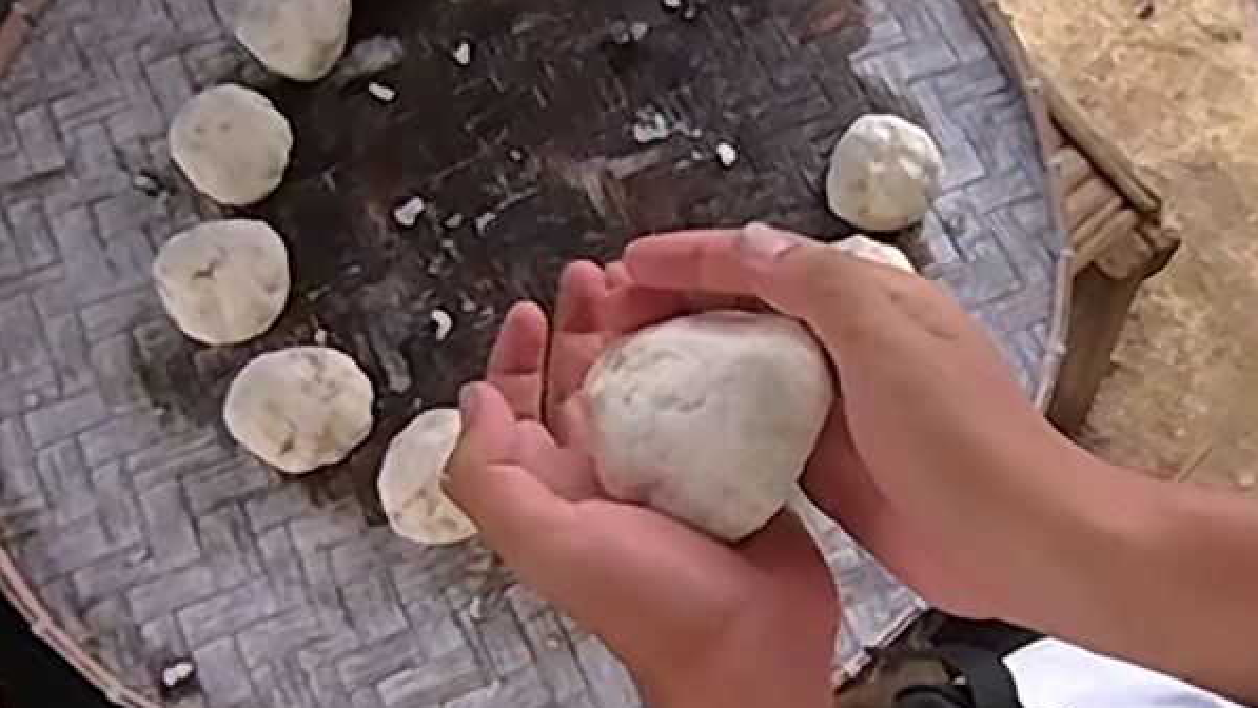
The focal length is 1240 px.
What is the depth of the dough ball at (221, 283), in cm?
78.4
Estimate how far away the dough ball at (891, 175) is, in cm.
80.2
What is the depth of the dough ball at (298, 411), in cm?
75.2
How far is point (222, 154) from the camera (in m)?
0.790
